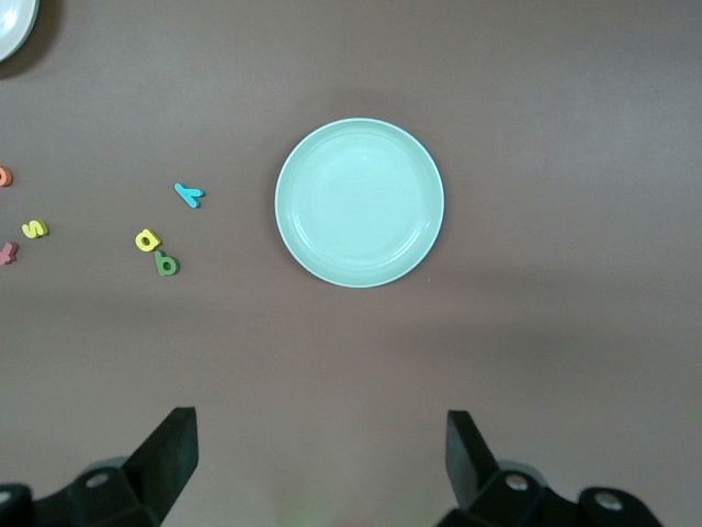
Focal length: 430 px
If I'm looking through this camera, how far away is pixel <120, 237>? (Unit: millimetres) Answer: 537 millimetres
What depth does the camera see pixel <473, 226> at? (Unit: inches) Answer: 20.8 inches
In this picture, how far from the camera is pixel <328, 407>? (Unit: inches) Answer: 23.2 inches
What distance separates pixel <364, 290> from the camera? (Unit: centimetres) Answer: 55.0 centimetres
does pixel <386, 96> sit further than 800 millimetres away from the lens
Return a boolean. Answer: false
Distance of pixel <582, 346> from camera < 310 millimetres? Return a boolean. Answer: false
